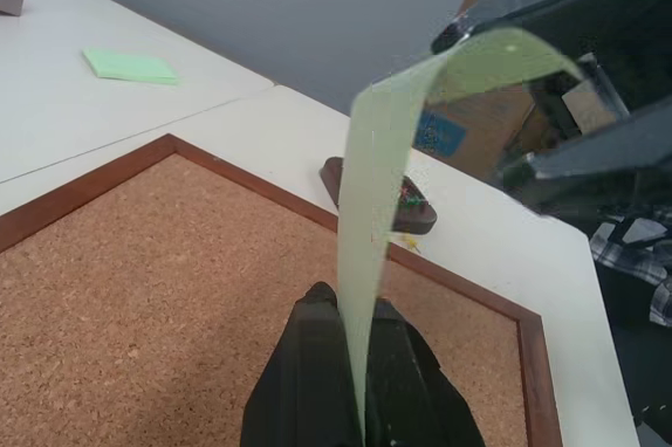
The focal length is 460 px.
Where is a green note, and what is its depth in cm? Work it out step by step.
Location: (108, 64)
Opposite edges: (89, 62), (173, 71)
Size in pixels = sqrt((173 - 89)**2 + (71 - 62)**2) = 84 px
Real size ~ 8.2 cm
Distance from the camera = focal length * real size / size in pixels = 460 * 8.2 / 84 = 44.9 cm
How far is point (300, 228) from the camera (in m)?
0.299
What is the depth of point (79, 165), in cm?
29.2
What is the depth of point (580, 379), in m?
0.297
